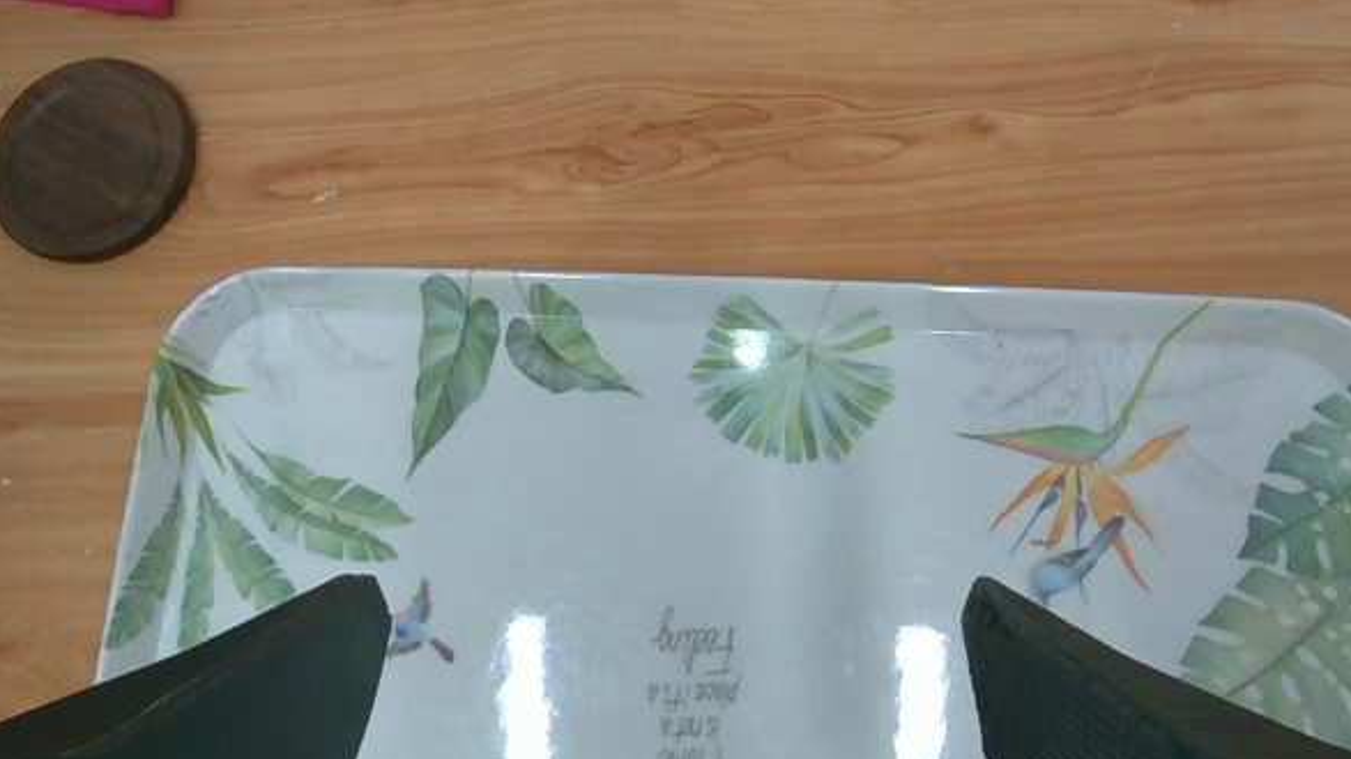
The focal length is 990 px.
- Would someone who claims the brown coaster seen at [90, 159] lies left of the image centre be mistaken?
A) yes
B) no
- B
- If the brown coaster seen at [90, 159] were slid sideways to the farther side edge of the photo, which edge would it reach, left or right?
A) right
B) left
- A
